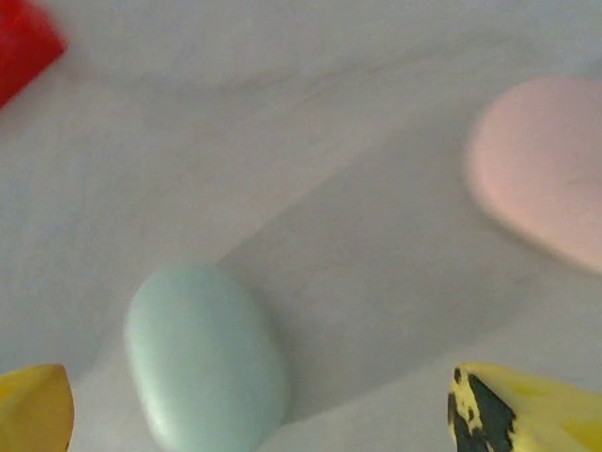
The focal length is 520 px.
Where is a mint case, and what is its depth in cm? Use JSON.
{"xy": [207, 358], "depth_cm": 15.2}
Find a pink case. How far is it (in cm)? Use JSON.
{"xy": [576, 173], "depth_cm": 12.5}
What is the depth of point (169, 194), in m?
0.195
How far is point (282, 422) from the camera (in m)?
0.162
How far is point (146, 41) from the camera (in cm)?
21.4
